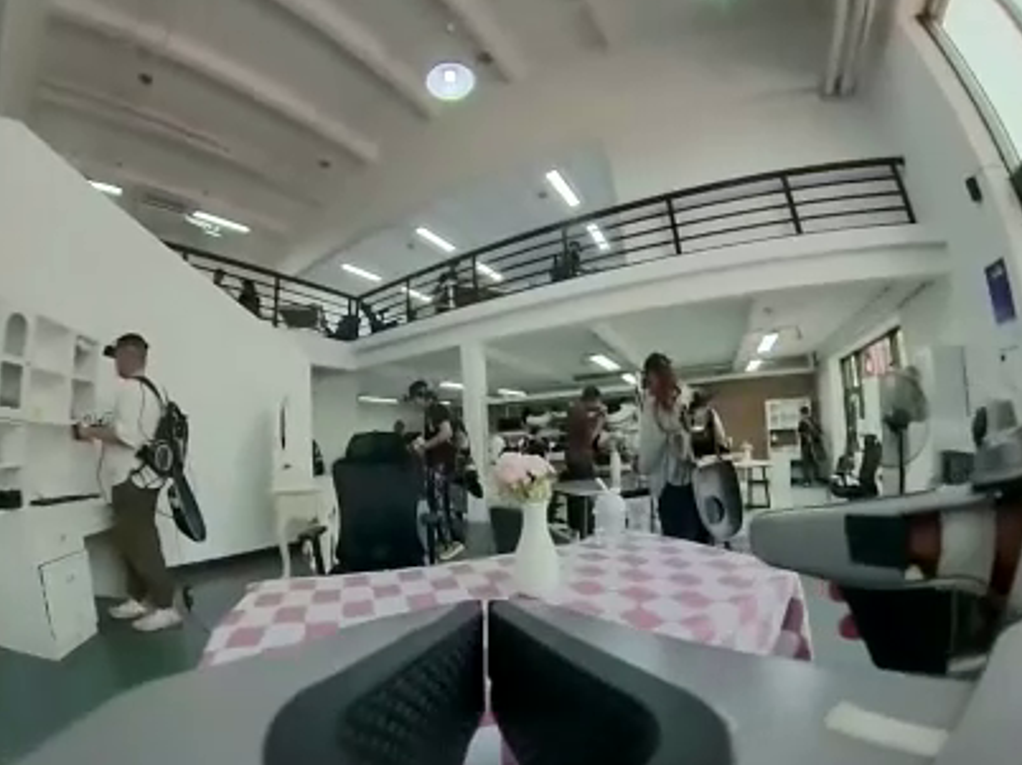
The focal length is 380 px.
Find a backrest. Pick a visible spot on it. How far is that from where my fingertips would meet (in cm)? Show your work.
Where the fingertips would meet: pixel (507, 597), depth ~ 11.0 cm
Backrest: pixel (377, 496), depth ~ 195.4 cm
Forward = object depth - fingertip depth = 195.4 - 11.0 = 184.4 cm
Right of the fingertips ~ -55.5 cm
Down from the fingertips ~ 34.0 cm
Distance = sqrt(forward**2 + right**2 + down**2) = sqrt(184.4**2 + (-55.5)**2 + 34.0**2) = 195.5 cm
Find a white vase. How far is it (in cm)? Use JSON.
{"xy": [535, 570], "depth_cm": 75.2}
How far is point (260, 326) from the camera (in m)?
3.11
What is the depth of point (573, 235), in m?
4.03
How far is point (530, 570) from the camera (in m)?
0.76
